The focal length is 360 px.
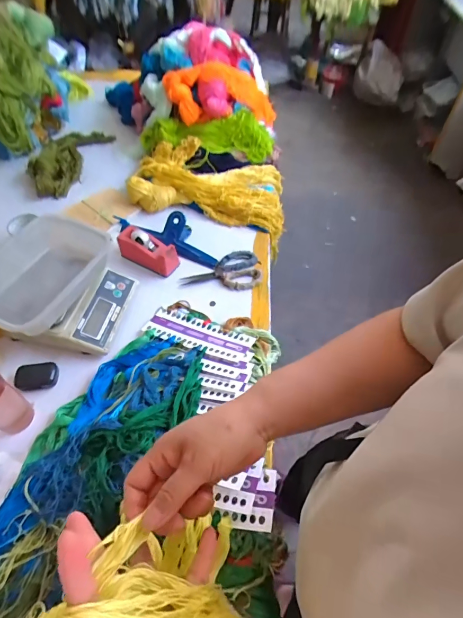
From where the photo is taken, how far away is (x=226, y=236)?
41.69 inches

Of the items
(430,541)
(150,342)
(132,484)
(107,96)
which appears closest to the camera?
(430,541)

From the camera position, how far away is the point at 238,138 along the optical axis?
1.169m

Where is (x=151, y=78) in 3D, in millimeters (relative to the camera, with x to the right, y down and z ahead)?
(-254, -733, 1145)

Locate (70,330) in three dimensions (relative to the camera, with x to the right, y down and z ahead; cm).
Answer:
(-33.2, 4.4, 73.9)

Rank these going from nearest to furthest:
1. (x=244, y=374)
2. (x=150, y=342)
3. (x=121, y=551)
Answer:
(x=121, y=551) < (x=244, y=374) < (x=150, y=342)

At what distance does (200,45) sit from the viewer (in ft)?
3.747

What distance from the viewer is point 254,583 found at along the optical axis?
0.507 metres

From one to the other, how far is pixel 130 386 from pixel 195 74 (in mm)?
976

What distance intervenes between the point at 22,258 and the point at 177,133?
1.972 feet

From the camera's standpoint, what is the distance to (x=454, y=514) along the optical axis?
0.180 meters

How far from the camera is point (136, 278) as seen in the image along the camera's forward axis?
0.865 metres

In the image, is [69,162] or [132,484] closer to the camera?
[132,484]

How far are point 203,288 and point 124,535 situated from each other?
2.090 feet

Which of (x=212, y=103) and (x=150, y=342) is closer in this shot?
(x=150, y=342)

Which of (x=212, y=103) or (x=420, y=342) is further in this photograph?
(x=212, y=103)

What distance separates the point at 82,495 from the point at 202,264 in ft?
1.888

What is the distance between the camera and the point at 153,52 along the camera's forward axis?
3.927 feet

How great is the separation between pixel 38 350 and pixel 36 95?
91.9cm

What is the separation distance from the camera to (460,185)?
2.321m

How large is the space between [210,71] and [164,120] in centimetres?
19.6

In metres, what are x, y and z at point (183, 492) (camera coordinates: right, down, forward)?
(-0.038, 0.145, 0.285)

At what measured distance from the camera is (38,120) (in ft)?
4.121
